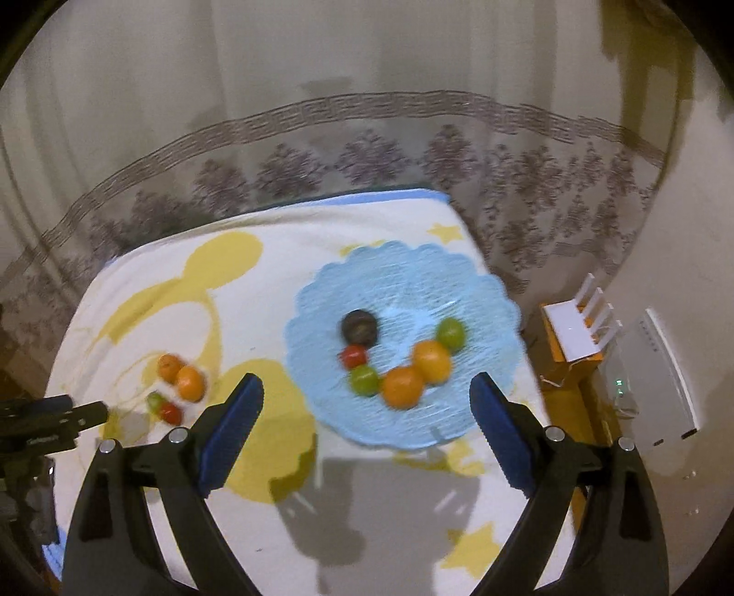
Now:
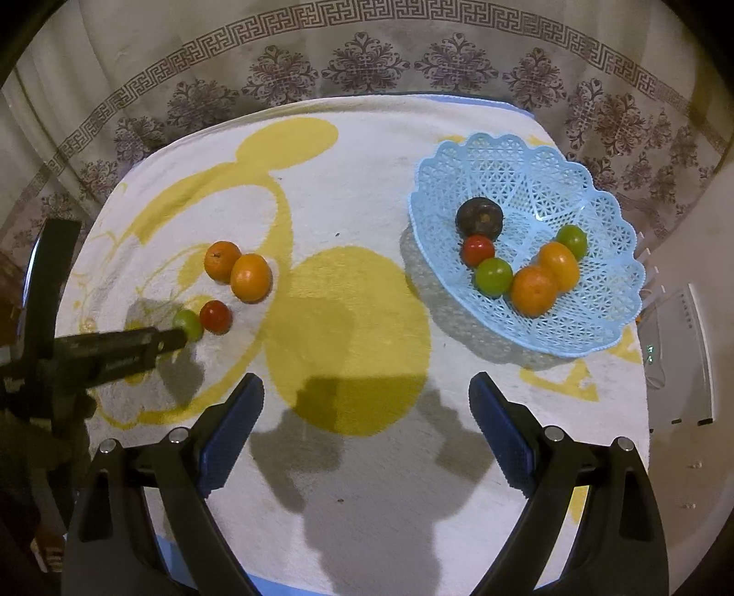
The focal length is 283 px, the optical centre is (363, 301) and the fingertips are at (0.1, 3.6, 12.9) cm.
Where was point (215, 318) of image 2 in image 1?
[169, 412]
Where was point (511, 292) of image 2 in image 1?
[383, 390]
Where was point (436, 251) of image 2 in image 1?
[315, 364]
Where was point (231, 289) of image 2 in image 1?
[178, 391]
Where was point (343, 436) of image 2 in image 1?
[255, 501]
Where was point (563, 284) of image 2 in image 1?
[431, 378]
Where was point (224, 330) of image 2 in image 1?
[176, 421]
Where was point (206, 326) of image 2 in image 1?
[164, 417]
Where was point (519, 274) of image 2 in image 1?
[388, 375]
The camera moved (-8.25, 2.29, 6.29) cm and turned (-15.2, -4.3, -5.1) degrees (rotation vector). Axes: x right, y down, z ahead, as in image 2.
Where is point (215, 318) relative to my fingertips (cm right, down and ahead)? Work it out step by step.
Same point in image 1: (169, 412)
Lens distortion: too large to triangulate
Depth ≈ 21.6 cm
Right of the camera ≈ -12.5 cm
Down from the camera ≈ 1.4 cm
Offset = (right, down, depth) − fingertips = (-12.5, 1.4, 21.6) − (0.1, 3.6, 12.9) = (-12.6, -2.2, 8.7) cm
Is that point where the fingertips would close? no
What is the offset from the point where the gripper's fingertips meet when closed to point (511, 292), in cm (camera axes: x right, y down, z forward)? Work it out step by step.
Same point in image 1: (383, 390)
Lens distortion: too large to triangulate
Depth ≈ 19.3 cm
Right of the camera ≈ 11.2 cm
Down from the camera ≈ -0.7 cm
Offset = (right, down, depth) − fingertips = (11.2, -0.7, 19.3) − (0.1, 3.6, 12.9) = (11.1, -4.3, 6.4) cm
Is that point where the fingertips would close? no
